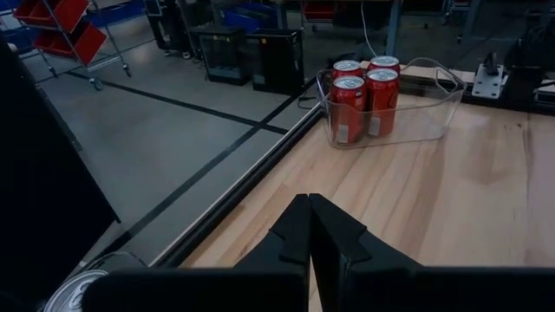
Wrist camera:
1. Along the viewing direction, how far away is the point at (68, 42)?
307.6 centimeters
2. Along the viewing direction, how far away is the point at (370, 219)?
42.2 centimeters
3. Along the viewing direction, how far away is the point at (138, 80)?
353.2 centimeters
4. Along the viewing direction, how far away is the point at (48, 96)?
340.1 centimeters
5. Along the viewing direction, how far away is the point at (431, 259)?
36.1 centimeters
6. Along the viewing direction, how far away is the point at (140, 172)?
203.5 centimeters
